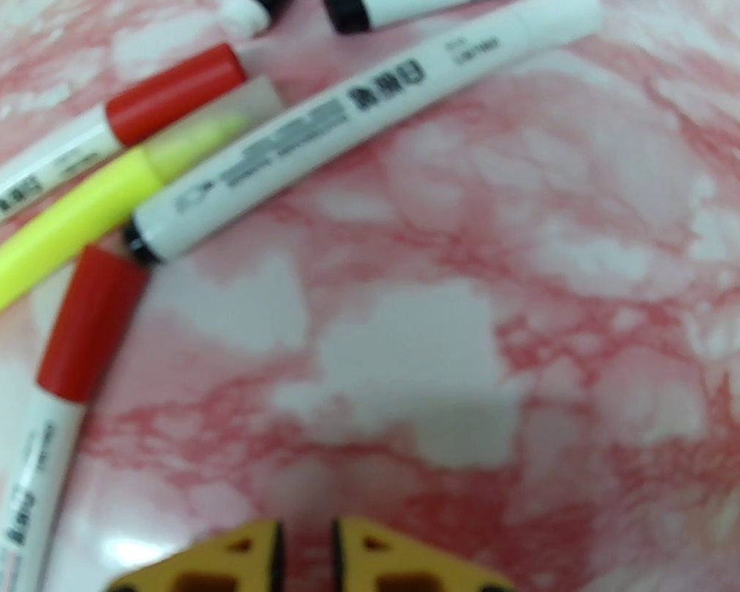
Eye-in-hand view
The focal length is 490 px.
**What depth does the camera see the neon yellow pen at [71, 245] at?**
10.9 cm.

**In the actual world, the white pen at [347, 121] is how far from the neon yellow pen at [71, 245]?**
7.7 cm.

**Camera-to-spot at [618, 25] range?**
11.9 cm.

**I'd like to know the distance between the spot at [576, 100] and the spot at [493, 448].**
9.1 cm.

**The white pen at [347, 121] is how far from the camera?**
10.3 cm.

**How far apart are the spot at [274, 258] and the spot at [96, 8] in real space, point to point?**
13.4 cm.

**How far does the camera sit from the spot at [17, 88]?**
13.5 cm.

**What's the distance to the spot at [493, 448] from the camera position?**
10.0 cm.

